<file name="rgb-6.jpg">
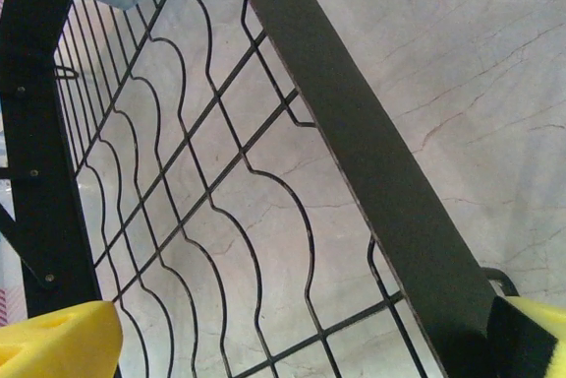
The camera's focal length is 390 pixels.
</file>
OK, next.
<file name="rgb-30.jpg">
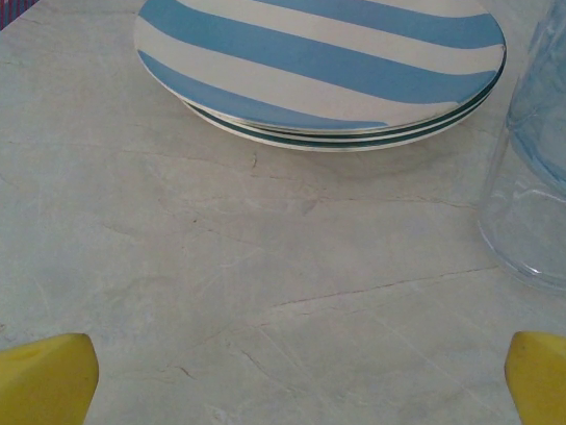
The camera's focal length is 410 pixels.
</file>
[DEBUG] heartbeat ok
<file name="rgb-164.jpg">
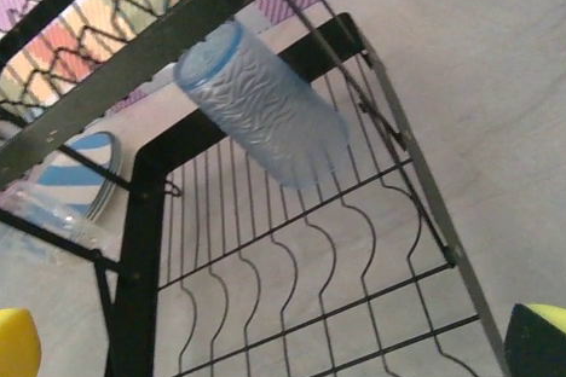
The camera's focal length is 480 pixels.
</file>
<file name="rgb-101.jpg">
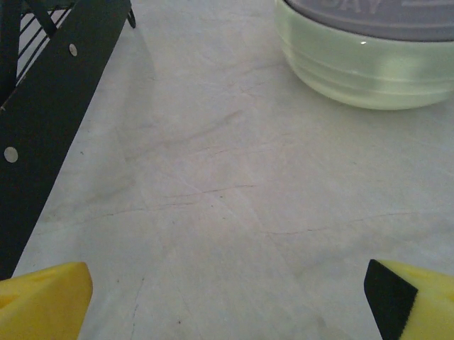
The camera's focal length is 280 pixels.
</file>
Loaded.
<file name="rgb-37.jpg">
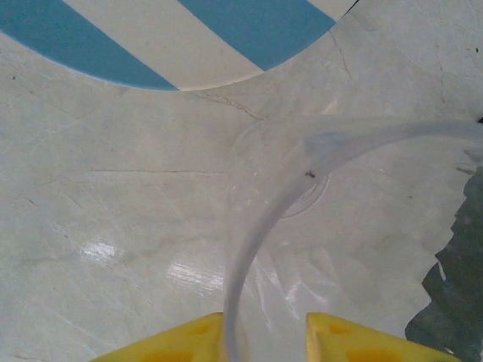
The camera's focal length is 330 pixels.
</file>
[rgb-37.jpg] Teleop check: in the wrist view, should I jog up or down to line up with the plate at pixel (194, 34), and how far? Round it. up: 3 in
